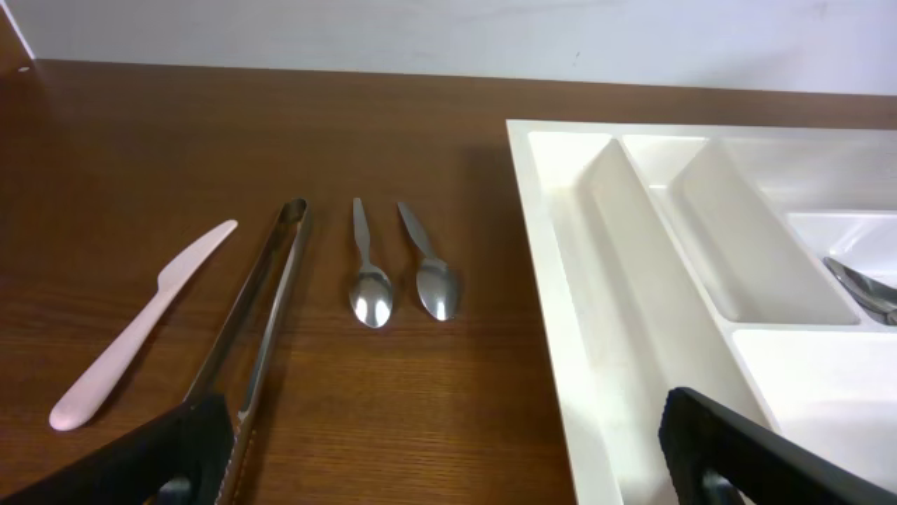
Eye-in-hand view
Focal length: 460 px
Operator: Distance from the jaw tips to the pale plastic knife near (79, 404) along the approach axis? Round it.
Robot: Looking down the gripper's axis, the fingertips are behind the pale plastic knife near (79, 404) by 11 centimetres.
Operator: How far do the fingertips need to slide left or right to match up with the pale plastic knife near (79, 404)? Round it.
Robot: Compared with the fingertips, the pale plastic knife near (79, 404) sits off to the side by 19 centimetres left.
